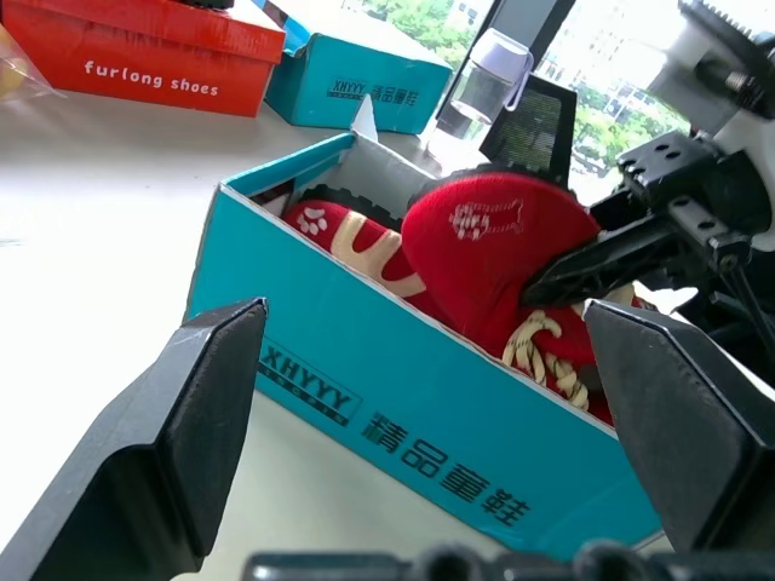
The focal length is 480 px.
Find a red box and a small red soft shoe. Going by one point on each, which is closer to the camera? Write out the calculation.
Red box: pixel (151, 51), depth ≈ 29.1 cm
Small red soft shoe: pixel (365, 245), depth ≈ 19.9 cm
Compare the depths: 19.9 < 29.1
Answer: small red soft shoe
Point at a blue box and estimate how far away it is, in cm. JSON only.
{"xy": [343, 55], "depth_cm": 39.2}
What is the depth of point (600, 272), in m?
0.18
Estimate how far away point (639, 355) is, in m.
0.08
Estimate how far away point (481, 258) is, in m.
0.19
